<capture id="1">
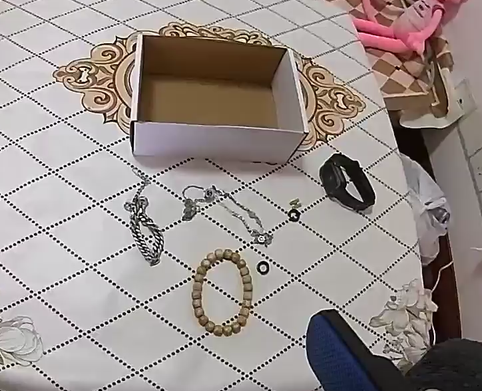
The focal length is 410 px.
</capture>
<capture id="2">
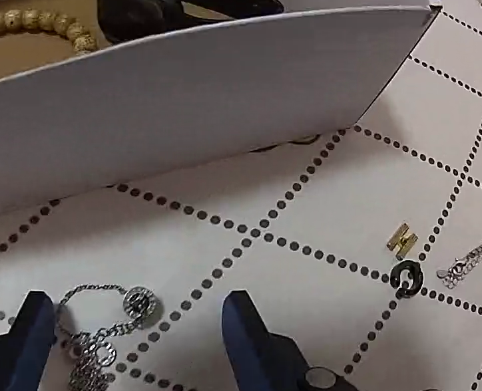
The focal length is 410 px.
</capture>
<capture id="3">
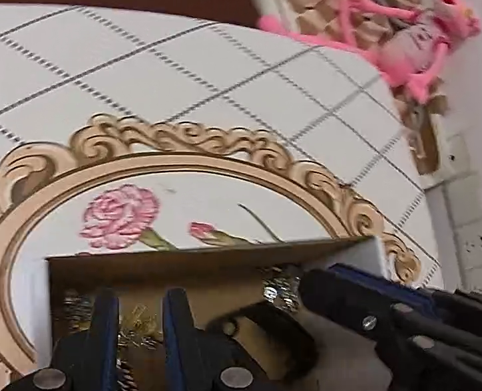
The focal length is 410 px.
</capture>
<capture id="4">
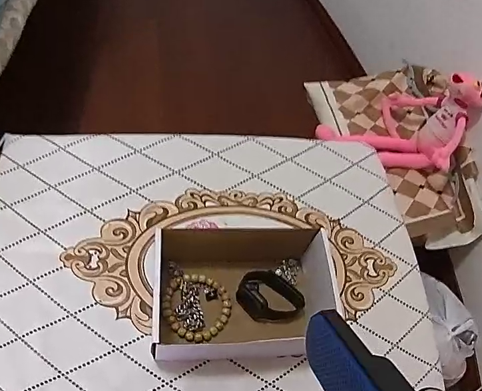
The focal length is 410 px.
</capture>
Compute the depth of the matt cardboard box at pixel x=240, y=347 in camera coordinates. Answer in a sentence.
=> Its depth is about 356 mm.
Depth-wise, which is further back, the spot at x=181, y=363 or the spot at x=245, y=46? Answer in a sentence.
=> The spot at x=245, y=46 is further.
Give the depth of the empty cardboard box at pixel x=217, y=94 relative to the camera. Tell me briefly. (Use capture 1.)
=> Around 490 mm.
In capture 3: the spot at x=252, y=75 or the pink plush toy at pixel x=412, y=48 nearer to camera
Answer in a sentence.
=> The closer one is the spot at x=252, y=75.
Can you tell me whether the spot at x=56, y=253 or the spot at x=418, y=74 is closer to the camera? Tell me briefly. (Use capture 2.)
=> the spot at x=56, y=253
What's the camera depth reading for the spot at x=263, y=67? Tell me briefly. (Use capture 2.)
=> Somewhere near 101 mm.
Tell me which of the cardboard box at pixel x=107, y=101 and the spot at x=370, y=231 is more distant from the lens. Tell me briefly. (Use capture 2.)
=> The spot at x=370, y=231, by depth.
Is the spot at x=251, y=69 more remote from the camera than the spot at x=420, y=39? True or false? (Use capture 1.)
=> False
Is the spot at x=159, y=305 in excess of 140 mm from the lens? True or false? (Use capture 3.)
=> True
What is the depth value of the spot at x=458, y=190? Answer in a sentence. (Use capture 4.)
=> The camera is 913 mm from the spot at x=458, y=190.
